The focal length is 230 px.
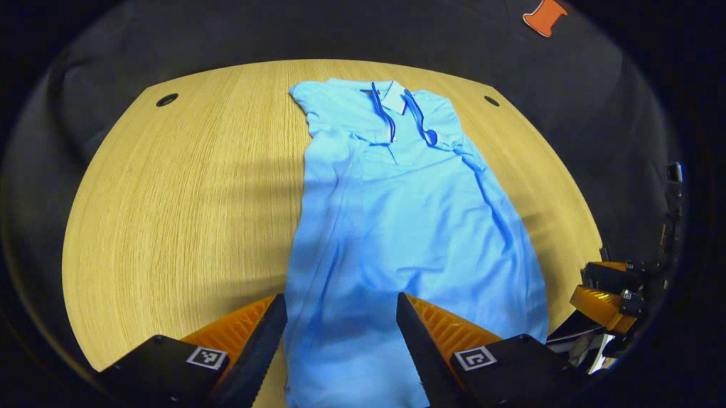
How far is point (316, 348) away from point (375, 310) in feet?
0.228

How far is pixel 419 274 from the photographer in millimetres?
226

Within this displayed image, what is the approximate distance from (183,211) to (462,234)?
0.348m

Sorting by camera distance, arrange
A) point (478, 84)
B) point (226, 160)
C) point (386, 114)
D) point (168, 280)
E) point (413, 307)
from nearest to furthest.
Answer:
point (413, 307), point (168, 280), point (226, 160), point (386, 114), point (478, 84)

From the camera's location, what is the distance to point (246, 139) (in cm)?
29.2

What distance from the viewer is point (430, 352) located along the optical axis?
0.266ft

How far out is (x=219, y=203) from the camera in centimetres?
23.1

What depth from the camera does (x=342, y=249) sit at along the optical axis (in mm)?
223

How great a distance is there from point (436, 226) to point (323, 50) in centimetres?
53.2

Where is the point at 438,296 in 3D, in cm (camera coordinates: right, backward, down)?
(8.3, -21.5, 11.0)

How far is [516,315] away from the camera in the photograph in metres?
0.218

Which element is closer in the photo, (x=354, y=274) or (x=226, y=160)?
(x=354, y=274)

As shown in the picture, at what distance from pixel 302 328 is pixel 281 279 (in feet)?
0.195

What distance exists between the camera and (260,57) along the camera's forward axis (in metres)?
0.414

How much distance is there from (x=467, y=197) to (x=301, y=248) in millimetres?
234

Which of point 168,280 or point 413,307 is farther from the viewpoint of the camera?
point 168,280

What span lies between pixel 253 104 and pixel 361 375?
0.478m

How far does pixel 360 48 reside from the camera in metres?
0.455

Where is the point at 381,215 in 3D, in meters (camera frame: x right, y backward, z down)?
(0.021, -0.258, 0.014)

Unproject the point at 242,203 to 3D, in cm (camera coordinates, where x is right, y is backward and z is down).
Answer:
(-13.9, -23.7, -0.1)

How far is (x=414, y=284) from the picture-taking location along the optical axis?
0.714 ft

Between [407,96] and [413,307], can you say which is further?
[407,96]

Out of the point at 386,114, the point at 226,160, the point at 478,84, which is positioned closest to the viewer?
the point at 226,160
